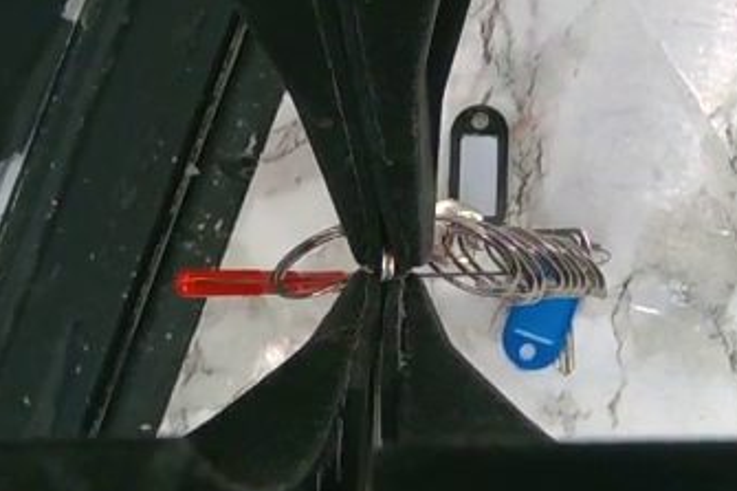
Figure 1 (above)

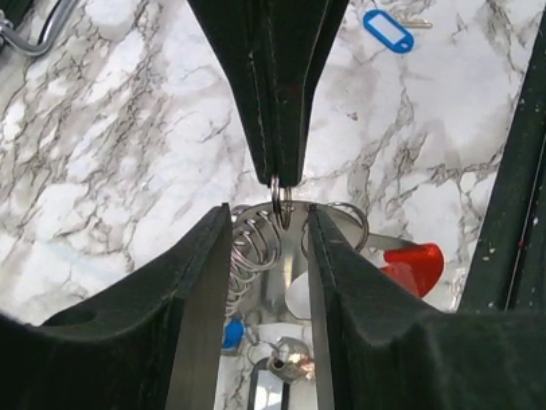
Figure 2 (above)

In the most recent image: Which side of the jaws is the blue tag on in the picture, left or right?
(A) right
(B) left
A

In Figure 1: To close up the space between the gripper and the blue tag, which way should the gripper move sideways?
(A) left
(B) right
B

